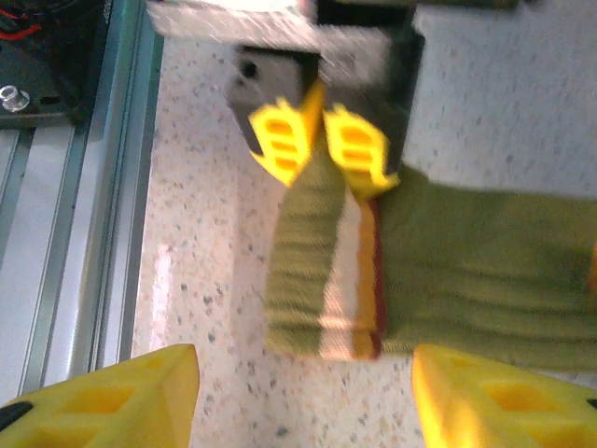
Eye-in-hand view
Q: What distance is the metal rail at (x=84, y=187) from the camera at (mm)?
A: 187mm
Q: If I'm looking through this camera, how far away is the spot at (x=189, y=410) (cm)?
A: 8.8cm
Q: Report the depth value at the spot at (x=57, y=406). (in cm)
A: 6.4cm
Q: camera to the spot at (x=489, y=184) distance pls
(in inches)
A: 7.4in
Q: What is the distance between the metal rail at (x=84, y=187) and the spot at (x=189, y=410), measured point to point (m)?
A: 0.145m
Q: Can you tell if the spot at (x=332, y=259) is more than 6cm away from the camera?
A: yes
